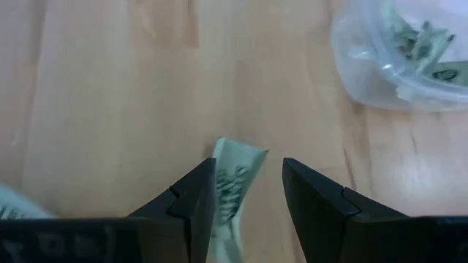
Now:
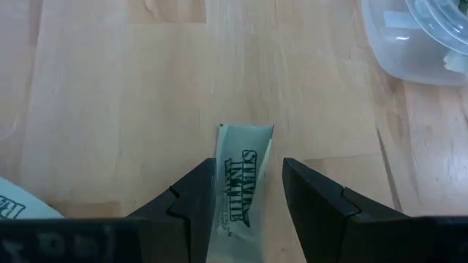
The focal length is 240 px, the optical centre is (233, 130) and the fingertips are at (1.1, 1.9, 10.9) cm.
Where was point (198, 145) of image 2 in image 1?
[192, 157]
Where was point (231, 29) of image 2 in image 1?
[222, 54]
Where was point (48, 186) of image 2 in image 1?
[48, 193]
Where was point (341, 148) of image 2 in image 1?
[313, 161]
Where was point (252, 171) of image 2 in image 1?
[240, 185]
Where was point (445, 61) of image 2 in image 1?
[397, 91]
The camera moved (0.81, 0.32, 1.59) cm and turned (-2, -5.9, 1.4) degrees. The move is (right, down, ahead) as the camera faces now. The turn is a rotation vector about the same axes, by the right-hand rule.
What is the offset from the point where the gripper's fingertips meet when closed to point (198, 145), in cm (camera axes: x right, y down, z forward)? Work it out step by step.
In image 1: (192, 157)
Lens distortion: small
Without the rotation = (192, 157) rotated by (2, 5.9, -1.4) degrees = (218, 149)
Shift in x = 218 - 198 = 20 px
Pixels from centre = 218 - 233 = -15 px
Depth = (focal length × move right - pixels from centre × move ahead) / shift = (240 × 0.81 - (-15) × 1.59) / 20 = (194.4 - (-23.85)) / 20 = 218.25 / 20 = 10.9 cm
Right of the camera = (x - centre x) × depth / focal length = (198 - 233) × 10.9 / 240 = -1.6 cm
Down from the camera = (y - centre y) × depth / focal length = (145 - 130) × 10.9 / 240 = 0.7 cm
From the fingertips = (right, down, depth) - fingertips = (-1.6, 0.7, 10.9) - (1.1, 1.9, 10.9) = (-2.7, -1.2, 0.0) cm
Between the fingers? maybe
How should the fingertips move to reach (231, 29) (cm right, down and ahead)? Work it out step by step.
In image 1: (222, 54)
Lens distortion: small
Without the rotation = (222, 54) rotated by (2, 5.9, -1.4) degrees = (245, 45)
Shift in y = 45 - 29 = 16 px
Pixels from centre = 45 - 130 = -85 px
Depth = (focal length × move down - pixels from centre × move ahead) / shift = (240 × 0.32 - (-85) × 1.59) / 16 = (76.8 - (-135.15)) / 16 = 211.95 / 16 = 13.2 cm
Right of the camera = (x - centre x) × depth / focal length = (231 - 233) × 13.2 / 240 = -0.1 cm
Down from the camera = (y - centre y) × depth / focal length = (29 - 130) × 13.2 / 240 = -5.6 cm
From the fingertips = (right, down, depth) - fingertips = (-0.1, -5.6, 13.2) - (1.1, 1.9, 10.9) = (-1.2, -7.5, 2.3) cm
Between the fingers? no
